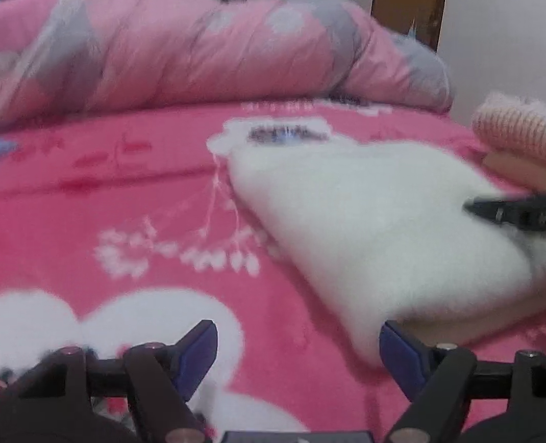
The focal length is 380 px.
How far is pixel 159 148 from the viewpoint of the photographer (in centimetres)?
50.6

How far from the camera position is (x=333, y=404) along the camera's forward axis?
0.534 feet

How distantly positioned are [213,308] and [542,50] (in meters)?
1.817

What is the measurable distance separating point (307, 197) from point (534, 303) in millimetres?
174

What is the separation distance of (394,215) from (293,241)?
0.066 m

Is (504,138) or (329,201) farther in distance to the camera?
(504,138)

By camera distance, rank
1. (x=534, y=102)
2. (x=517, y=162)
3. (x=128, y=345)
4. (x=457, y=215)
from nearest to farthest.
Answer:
(x=128, y=345) → (x=457, y=215) → (x=517, y=162) → (x=534, y=102)

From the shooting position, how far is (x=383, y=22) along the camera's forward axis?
239.8 cm

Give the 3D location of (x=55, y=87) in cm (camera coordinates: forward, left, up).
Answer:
(56.1, 38.1, 23.7)

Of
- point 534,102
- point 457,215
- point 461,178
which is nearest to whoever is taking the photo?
point 457,215

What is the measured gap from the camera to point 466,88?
1.790 metres

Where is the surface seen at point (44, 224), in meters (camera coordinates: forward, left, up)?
(0.298, 0.204, 0.000)

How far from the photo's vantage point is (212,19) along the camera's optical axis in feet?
2.256

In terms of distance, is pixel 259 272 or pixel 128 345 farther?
pixel 259 272

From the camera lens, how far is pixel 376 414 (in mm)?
157

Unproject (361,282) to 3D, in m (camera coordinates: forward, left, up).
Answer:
(0.184, -0.043, -0.030)

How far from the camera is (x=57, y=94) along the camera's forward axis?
57.4cm

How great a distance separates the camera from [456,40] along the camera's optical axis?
1.803 metres

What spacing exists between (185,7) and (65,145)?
381 mm

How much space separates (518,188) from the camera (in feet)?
1.709

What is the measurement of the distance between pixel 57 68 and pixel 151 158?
29.1 centimetres

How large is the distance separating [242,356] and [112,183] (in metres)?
0.277

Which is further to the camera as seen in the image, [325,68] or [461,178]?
[325,68]
